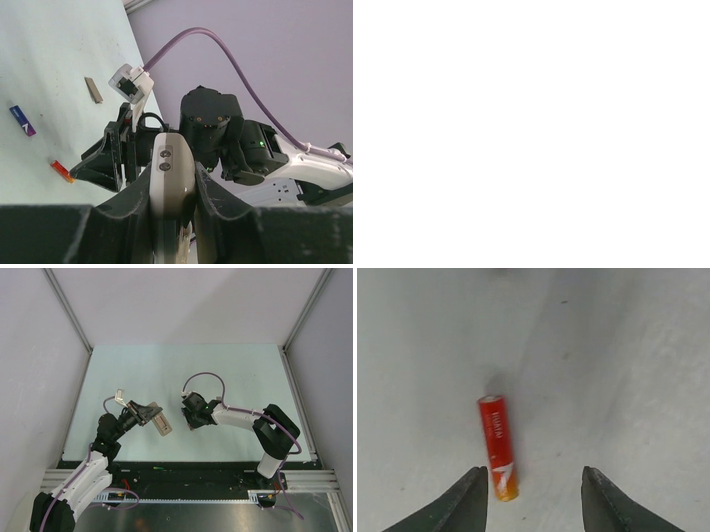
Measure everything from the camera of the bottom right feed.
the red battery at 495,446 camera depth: 158 mm.
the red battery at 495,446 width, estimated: 10 mm.
